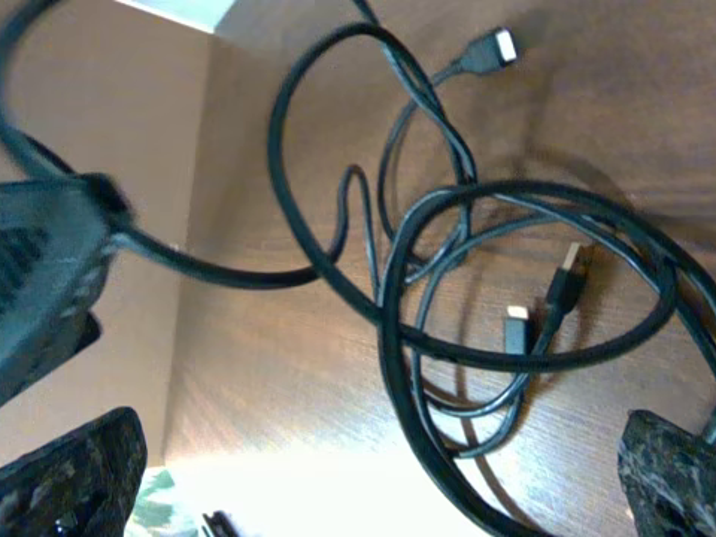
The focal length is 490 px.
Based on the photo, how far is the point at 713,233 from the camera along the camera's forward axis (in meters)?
0.171

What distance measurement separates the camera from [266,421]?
51.0cm

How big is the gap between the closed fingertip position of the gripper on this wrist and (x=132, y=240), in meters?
0.082

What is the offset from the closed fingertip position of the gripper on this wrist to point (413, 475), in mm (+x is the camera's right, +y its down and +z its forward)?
(31, 95, 206)

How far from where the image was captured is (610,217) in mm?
191

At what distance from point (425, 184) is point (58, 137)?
0.755m

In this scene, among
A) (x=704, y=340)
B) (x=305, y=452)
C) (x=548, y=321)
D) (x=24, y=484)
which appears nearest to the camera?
(x=24, y=484)

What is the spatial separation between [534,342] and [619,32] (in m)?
0.148

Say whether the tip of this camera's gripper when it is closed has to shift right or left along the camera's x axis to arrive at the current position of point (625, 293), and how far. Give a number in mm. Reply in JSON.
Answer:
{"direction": "right", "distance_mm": 108}

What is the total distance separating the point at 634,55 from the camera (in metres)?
0.204

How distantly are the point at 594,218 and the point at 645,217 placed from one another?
1.9cm

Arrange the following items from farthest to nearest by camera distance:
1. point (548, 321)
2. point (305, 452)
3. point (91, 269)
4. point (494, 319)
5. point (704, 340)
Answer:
1. point (305, 452)
2. point (494, 319)
3. point (548, 321)
4. point (704, 340)
5. point (91, 269)

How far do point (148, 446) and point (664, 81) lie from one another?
3.176 ft

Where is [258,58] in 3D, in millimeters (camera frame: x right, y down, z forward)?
(-134, -284, 661)

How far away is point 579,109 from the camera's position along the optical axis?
22.5cm

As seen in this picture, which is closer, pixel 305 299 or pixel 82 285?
pixel 82 285

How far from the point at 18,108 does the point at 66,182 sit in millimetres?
856

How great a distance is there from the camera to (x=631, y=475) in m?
0.089

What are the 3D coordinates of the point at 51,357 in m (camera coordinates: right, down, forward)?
(-0.092, 0.027, 0.150)

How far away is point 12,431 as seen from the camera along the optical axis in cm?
80.5

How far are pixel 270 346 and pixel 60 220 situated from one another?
0.409m

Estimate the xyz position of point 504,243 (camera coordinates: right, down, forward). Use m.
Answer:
(0.079, -0.013, 0.257)

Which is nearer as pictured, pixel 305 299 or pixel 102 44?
pixel 305 299

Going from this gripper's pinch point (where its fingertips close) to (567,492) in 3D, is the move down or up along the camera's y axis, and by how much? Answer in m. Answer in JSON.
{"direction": "down", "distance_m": 0.066}

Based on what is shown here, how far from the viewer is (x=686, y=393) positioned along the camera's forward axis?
17.4cm

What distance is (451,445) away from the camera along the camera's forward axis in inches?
10.88

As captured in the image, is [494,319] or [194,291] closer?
[494,319]
